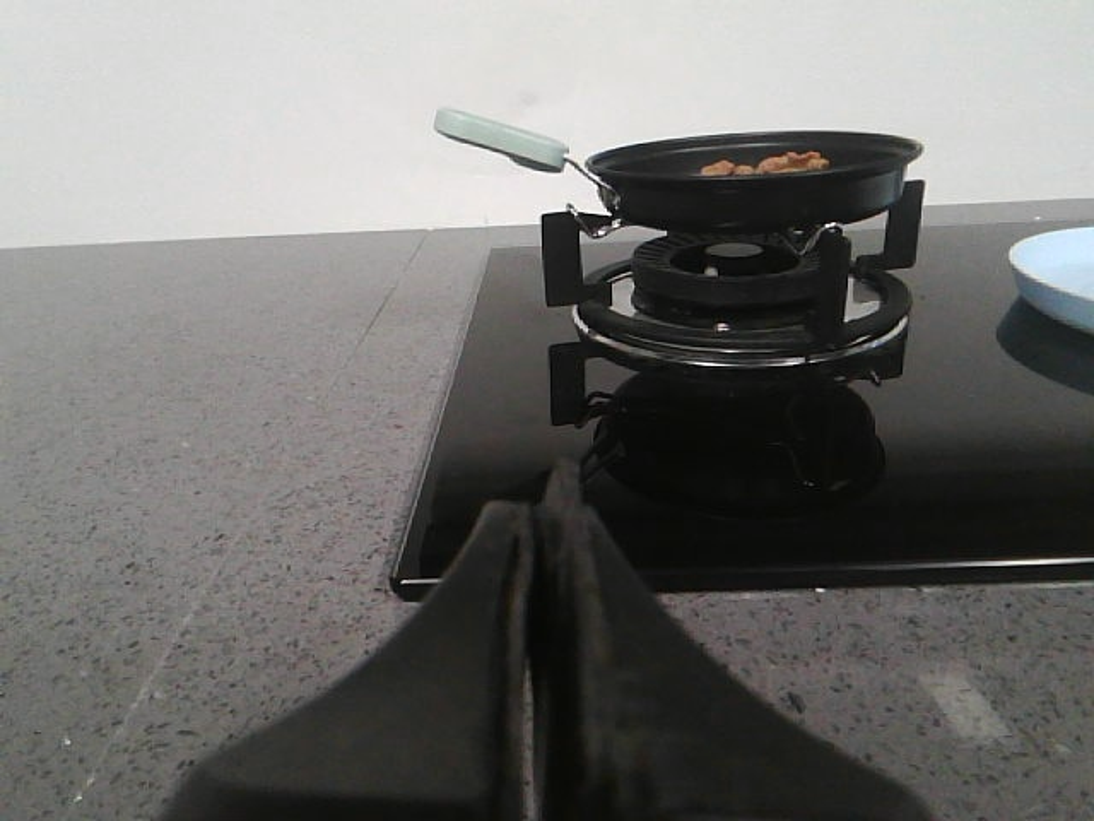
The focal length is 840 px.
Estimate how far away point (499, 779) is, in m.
0.060
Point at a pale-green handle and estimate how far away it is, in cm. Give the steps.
Location: (499, 139)
Edge pixels: (434, 118), (572, 164)
Span in pixels = √((572 - 434)² + (164 - 118)²) = 145 px
Physical span ≈ 6.8 cm
Depth = focal length × physical span / span in pixels = 840 × 6.8 / 145 = 39.4 cm
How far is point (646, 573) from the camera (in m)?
0.253
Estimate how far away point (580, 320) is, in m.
0.446
